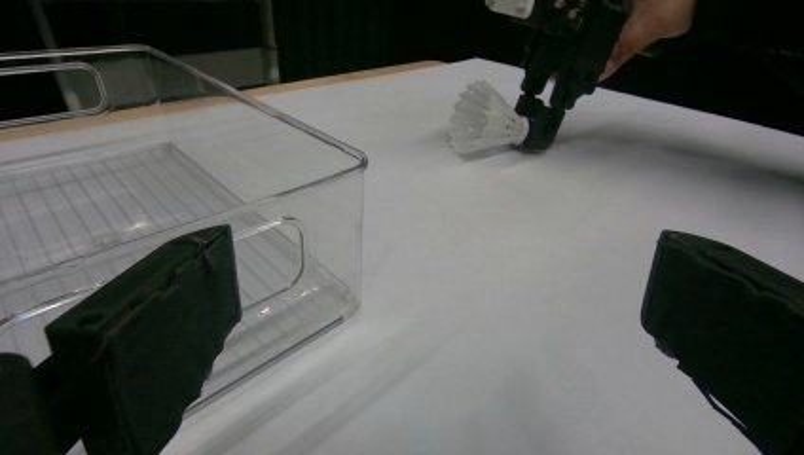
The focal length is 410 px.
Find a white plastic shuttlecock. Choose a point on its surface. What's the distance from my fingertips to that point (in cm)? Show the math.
Where the fingertips would meet: pixel (437, 255), depth ≈ 11.4 cm
White plastic shuttlecock: pixel (486, 127), depth ≈ 35.5 cm
Forward = object depth - fingertip depth = 35.5 - 11.4 = 24.1 cm
Right of the fingertips ≈ 6.3 cm
Down from the fingertips ≈ -9.4 cm
Distance = √(forward² + right² + down²) = √(24.1² + 6.3² + (-9.4)²) = 26.6 cm
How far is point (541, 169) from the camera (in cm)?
35.3
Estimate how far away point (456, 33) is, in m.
1.18
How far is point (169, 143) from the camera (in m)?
0.34
